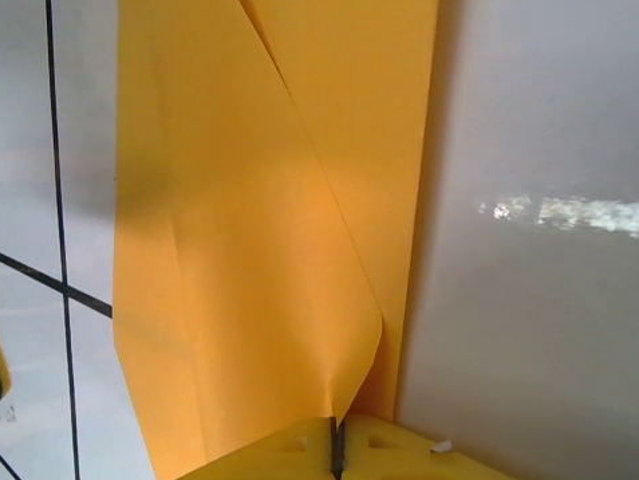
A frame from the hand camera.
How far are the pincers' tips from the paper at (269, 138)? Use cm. 5.6 centimetres
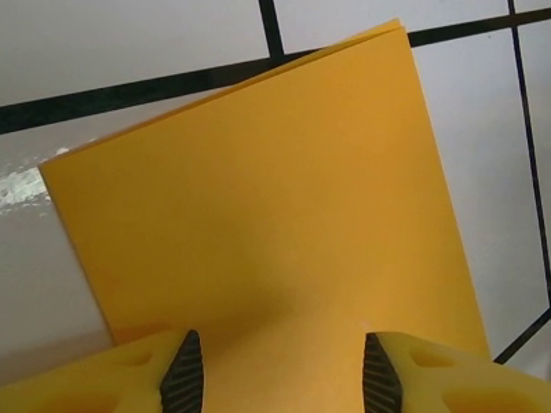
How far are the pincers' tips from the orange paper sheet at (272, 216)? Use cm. 2.8 centimetres
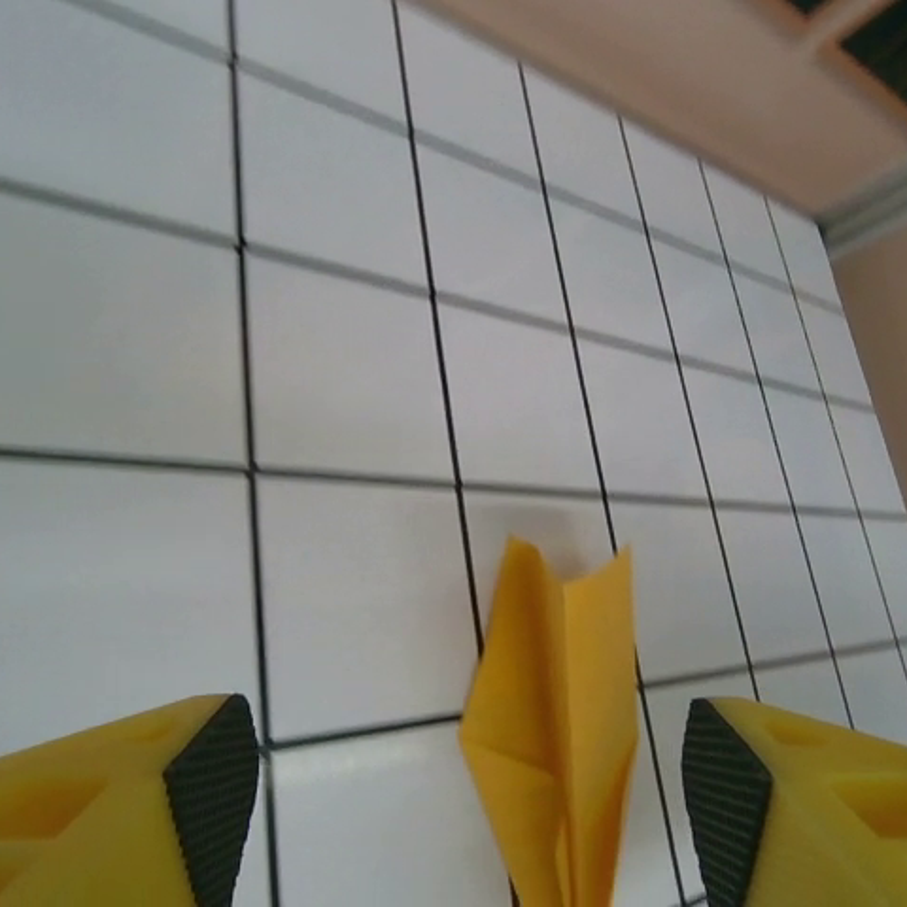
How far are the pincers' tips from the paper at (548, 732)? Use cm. 24.5 centimetres
